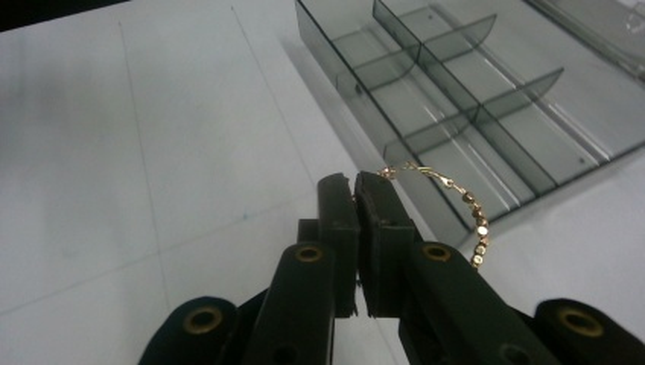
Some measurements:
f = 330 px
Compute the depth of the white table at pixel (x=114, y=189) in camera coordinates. 7.9 in or so.
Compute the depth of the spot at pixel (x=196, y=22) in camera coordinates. 10.8 in or so.
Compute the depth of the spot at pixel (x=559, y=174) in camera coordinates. 7.4 in or so.
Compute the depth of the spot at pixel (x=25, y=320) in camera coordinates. 6.5 in or so.
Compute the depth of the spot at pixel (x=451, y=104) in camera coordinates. 8.4 in or so.
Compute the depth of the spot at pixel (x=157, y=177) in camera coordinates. 8.0 in or so.
